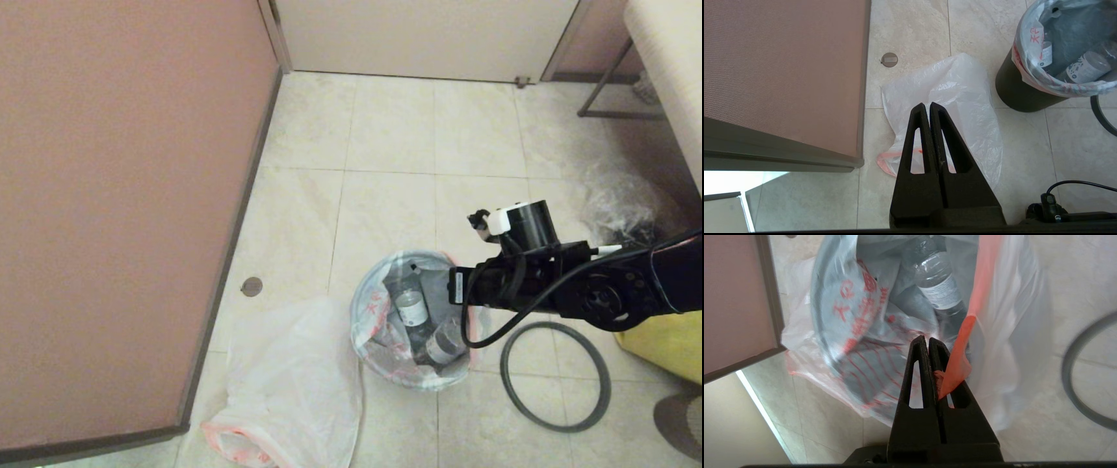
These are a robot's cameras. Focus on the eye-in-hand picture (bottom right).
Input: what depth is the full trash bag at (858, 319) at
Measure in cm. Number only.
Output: 23.9
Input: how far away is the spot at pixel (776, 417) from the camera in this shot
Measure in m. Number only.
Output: 0.914
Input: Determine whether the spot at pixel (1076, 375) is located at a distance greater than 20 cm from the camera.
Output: yep
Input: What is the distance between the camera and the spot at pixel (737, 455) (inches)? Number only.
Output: 33.6
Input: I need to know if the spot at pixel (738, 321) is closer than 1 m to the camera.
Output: yep
